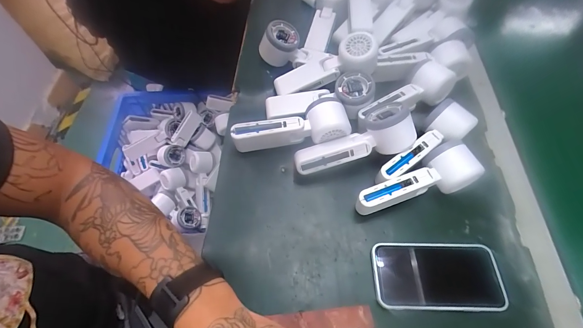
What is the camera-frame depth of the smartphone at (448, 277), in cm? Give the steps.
Opposite edges: (373, 277), (501, 277)
Real size parallel to the image plane ~ 15.0 cm
Size in the image = 501 - 373 = 128 px
Focal length ~ 290 px
Depth = focal length * real size / size in the image = 290 * 15.0 / 128 = 34.0 cm
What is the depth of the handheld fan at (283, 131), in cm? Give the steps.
Opposite edges: (234, 145), (346, 113)
Real size parallel to the image plane ~ 16.9 cm
Size in the image = sqrt((346 - 234)**2 + (145 - 113)**2) = 116 px
Depth = focal length * real size / size in the image = 290 * 16.9 / 116 = 42.2 cm
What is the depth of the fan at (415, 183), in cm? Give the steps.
Opposite edges: (360, 215), (470, 151)
Real size parallel to the image plane ~ 16.5 cm
Size in the image = sqrt((470 - 360)**2 + (215 - 151)**2) = 127 px
Depth = focal length * real size / size in the image = 290 * 16.5 / 127 = 37.7 cm
